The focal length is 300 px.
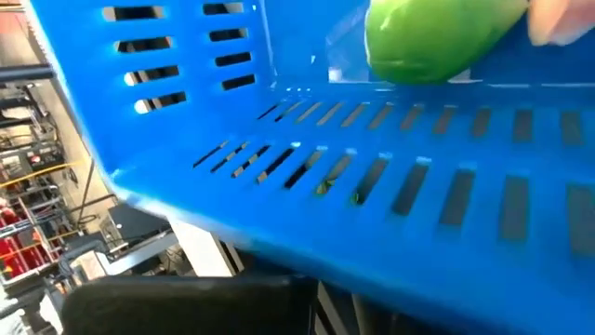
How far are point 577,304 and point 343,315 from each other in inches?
3.38

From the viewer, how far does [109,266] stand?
3.799 ft

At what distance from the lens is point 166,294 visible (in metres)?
0.03

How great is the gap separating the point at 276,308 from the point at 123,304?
0.02 meters

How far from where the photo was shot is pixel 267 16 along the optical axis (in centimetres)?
10.3

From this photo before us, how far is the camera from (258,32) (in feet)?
0.34

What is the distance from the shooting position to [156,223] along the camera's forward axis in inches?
69.70

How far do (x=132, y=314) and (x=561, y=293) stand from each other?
5.1 cm

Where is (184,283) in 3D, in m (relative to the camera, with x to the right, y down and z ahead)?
(-0.014, 0.014, 0.036)

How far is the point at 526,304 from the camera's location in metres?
0.04

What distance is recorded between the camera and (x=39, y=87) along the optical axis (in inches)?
117.45

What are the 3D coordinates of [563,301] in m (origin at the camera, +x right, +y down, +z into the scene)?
(0.031, 0.015, 0.035)

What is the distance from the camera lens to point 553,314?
3.5 cm

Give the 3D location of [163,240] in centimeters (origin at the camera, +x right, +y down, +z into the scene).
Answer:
(-56.1, 28.6, 122.4)

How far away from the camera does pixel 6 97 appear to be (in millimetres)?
2773
